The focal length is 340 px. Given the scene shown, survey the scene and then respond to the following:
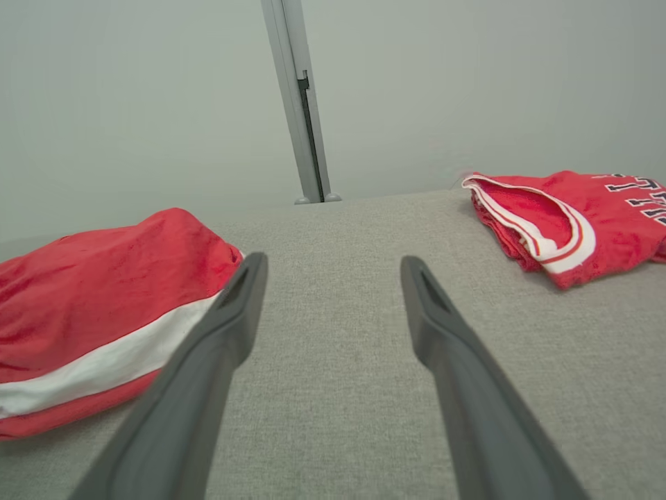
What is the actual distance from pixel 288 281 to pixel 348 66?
19.03 inches

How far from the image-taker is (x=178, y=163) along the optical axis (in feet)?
2.489

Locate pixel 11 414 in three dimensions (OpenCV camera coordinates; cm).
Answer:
(-19.6, 10.0, 20.0)

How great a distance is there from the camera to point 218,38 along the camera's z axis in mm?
612

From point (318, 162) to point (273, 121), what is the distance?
12.5cm

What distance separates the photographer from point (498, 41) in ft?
1.876

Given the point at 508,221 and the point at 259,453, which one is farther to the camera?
the point at 508,221

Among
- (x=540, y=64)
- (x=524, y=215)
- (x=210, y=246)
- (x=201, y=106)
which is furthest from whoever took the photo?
(x=201, y=106)

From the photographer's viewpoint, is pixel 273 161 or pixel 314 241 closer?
pixel 314 241

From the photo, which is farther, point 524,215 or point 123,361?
point 524,215

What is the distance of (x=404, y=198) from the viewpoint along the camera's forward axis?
459mm

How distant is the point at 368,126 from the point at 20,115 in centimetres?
76.6

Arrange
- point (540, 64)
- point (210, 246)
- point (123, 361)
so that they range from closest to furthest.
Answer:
point (123, 361), point (210, 246), point (540, 64)

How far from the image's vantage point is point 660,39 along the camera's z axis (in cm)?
53.9

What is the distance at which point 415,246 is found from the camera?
1.117 ft

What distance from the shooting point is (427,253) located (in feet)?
1.073

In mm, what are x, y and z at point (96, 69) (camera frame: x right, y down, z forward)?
(-473, -361, 660)

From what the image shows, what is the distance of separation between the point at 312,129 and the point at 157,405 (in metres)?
0.696

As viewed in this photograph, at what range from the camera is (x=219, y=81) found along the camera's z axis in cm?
65.5

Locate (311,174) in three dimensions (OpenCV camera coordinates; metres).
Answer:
(-0.049, -0.169, 0.753)

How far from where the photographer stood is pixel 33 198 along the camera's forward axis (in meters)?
0.853

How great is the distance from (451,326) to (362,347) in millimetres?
174

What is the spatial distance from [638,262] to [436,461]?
233 millimetres
